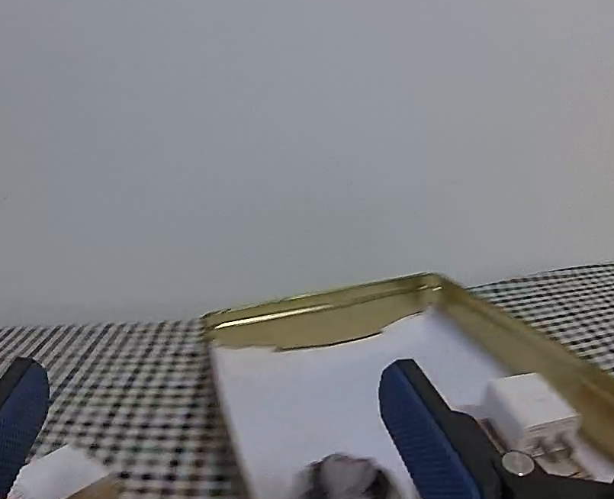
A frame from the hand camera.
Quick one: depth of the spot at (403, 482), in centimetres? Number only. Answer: 22.7
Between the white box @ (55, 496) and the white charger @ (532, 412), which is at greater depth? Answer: white charger
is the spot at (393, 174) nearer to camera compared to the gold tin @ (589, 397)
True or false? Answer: false
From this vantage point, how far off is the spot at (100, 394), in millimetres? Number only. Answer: 315
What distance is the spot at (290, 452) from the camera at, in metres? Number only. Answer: 0.256
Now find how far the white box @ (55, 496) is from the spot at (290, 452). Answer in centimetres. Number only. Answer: 13.3
